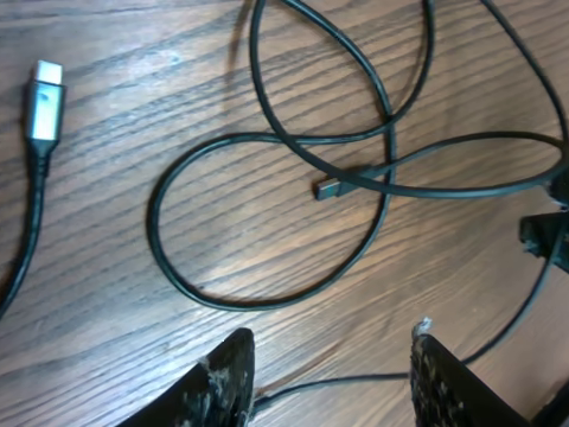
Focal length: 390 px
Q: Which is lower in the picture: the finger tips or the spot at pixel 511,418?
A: the spot at pixel 511,418
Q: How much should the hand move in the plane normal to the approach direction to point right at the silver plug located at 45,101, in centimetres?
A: 10 centimetres left, then 5 centimetres up
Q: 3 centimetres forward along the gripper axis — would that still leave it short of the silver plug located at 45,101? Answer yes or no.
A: yes
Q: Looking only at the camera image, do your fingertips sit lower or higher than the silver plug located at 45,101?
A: lower
